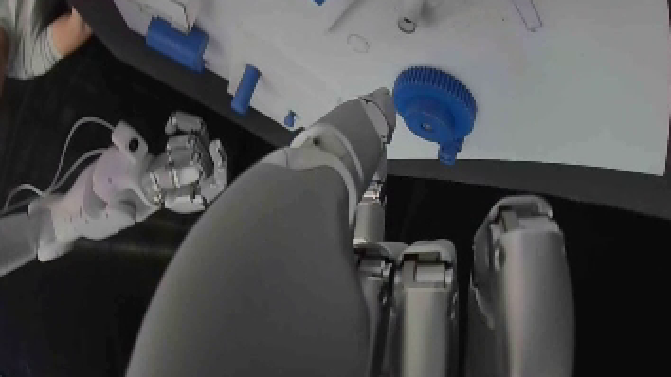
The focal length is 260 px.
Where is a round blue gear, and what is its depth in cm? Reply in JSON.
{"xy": [433, 105], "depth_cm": 14.6}
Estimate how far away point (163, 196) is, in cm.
32.5
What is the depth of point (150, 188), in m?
0.316
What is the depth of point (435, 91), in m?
0.139
